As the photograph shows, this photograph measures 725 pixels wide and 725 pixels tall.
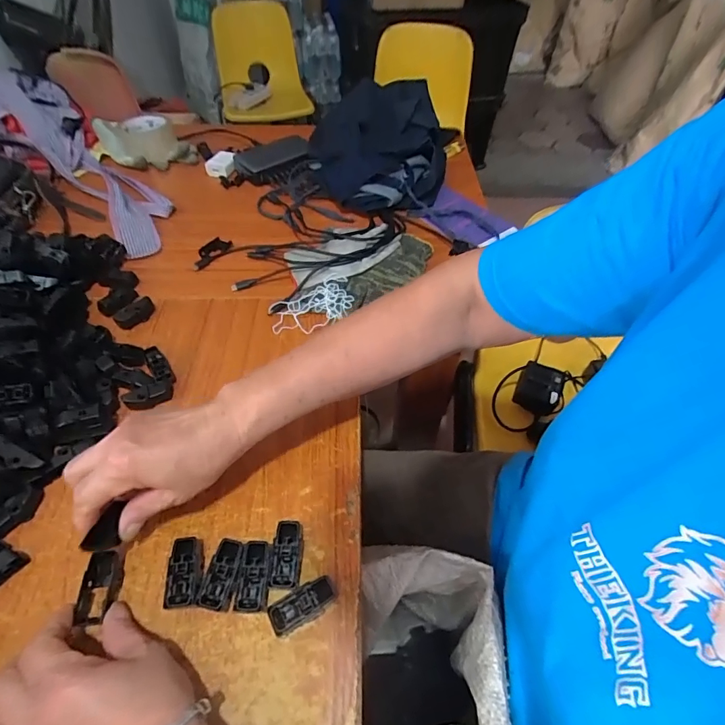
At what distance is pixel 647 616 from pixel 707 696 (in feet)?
0.132

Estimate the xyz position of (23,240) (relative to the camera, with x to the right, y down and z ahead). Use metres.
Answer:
(-0.402, -0.144, 0.513)

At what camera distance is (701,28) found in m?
1.978

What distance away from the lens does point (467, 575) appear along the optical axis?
41.5 centimetres

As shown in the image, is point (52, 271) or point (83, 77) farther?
point (83, 77)

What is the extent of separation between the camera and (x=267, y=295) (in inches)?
21.69

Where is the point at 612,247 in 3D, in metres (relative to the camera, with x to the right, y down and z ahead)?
(0.149, -0.069, 0.258)

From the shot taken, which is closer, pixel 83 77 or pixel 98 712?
pixel 98 712

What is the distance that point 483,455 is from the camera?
52.9 centimetres

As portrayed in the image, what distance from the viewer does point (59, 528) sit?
1.209 ft

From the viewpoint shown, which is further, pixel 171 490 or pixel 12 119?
pixel 12 119

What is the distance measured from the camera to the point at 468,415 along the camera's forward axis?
2.584 ft

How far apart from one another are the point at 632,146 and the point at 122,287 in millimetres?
2590

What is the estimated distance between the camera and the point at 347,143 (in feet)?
2.298

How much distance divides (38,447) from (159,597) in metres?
0.178

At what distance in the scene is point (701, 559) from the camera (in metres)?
0.212

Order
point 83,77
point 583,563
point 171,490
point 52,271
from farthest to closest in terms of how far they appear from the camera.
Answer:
point 83,77, point 52,271, point 171,490, point 583,563

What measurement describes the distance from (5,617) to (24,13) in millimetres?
1522

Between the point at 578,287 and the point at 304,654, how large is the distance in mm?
321

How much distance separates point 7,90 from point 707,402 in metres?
1.017

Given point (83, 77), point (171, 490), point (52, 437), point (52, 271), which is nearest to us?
point (171, 490)

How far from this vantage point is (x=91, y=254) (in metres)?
0.564

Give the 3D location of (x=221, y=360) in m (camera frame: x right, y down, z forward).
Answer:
(-0.157, -0.002, 0.481)
